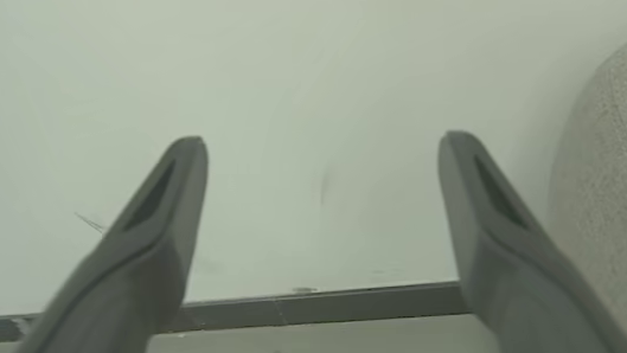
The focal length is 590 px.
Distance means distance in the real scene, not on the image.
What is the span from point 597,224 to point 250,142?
11.01 inches

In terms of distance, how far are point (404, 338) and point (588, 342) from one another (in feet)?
1.791

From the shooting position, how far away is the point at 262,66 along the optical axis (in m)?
0.432

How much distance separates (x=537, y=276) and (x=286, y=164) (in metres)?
0.416

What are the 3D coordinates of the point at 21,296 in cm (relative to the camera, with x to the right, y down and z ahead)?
(-34.7, 14.4, 69.9)

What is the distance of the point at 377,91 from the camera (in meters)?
0.433

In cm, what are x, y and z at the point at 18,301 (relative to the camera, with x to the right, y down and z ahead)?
(-35.6, 15.1, 70.7)

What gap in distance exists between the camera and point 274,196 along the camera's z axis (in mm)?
523

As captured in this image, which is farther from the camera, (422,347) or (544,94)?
(422,347)

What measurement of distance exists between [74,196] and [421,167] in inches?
12.97

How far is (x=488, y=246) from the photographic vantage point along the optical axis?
0.090 metres

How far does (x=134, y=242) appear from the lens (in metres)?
0.085

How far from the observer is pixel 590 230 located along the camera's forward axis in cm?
28.8

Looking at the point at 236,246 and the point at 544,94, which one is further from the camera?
the point at 236,246

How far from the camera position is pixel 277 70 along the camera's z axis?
0.431m

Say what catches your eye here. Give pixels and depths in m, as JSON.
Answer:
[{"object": "dark baseboard", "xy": [305, 307], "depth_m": 0.627}]

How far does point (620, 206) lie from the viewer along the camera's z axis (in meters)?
0.260
